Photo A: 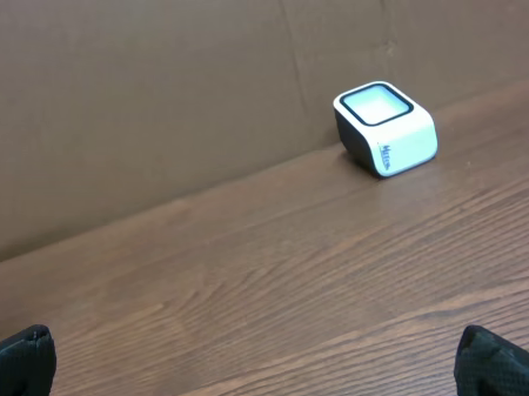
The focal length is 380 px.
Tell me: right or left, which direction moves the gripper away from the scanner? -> Left
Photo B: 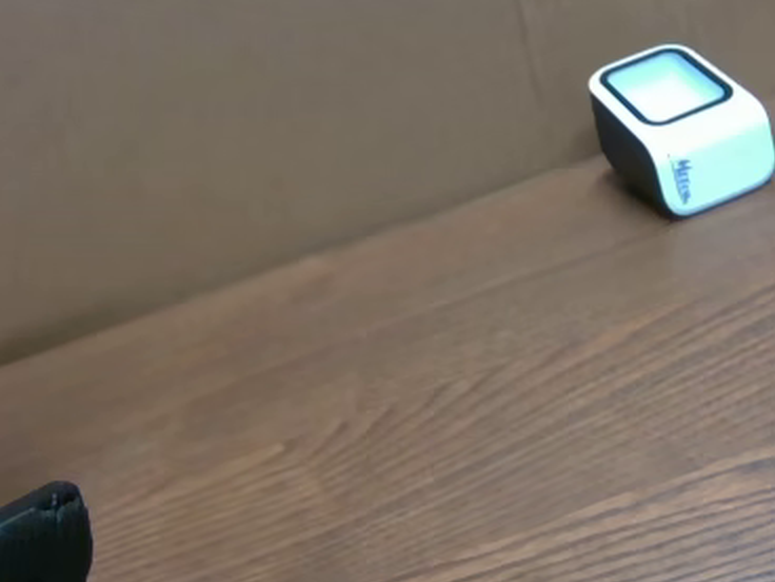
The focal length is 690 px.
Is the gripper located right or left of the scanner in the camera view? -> Left
